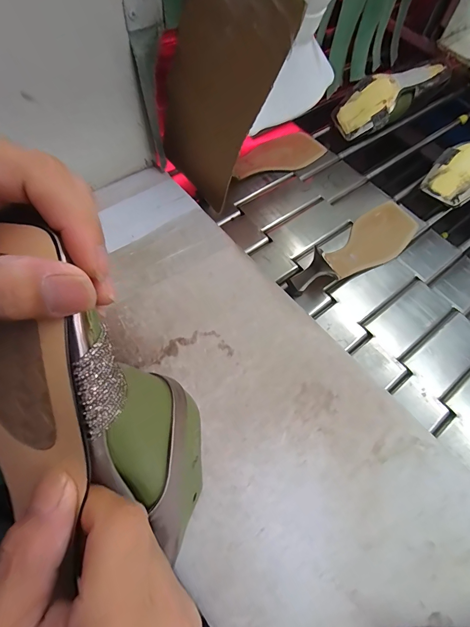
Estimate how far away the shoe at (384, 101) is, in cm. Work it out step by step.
Edges: (334, 125), (446, 66)
Actual size parallel to the image plane ≈ 23.2 cm
Size in the image = √((446 - 334)² + (125 - 66)²) = 127 px
Focal length ≈ 340 px
Depth = focal length × actual size / size in the image = 340 × 23.2 / 127 = 62.1 cm
